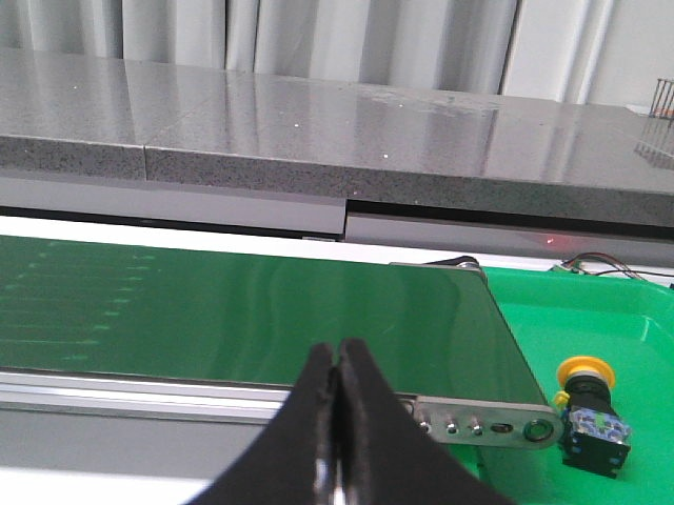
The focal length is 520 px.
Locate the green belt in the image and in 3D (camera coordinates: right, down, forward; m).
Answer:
(243,317), at (-0.058, 0.050, 0.335)

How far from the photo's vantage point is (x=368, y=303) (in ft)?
1.185

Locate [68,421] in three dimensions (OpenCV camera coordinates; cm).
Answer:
(-15.6, 10.6, 30.8)

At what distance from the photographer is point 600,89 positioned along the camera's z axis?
111.0 centimetres

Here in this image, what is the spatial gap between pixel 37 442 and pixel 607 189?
56.4 cm

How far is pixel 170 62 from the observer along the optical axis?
111.0 cm

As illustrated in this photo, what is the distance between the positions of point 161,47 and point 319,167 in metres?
0.715

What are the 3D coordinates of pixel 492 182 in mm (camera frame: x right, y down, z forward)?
(172, -63, 563)

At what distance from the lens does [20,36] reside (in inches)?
42.97

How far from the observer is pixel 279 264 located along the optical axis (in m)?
0.398

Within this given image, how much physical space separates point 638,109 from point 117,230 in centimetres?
104.1

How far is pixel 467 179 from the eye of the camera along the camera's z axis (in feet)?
1.842

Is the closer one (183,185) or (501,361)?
(501,361)

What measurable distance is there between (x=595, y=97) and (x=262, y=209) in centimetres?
87.1

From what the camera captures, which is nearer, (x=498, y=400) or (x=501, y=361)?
(x=498, y=400)

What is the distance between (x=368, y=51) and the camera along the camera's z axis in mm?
1072

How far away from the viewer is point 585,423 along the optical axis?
1.091 ft

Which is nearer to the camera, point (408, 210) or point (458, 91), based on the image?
point (408, 210)
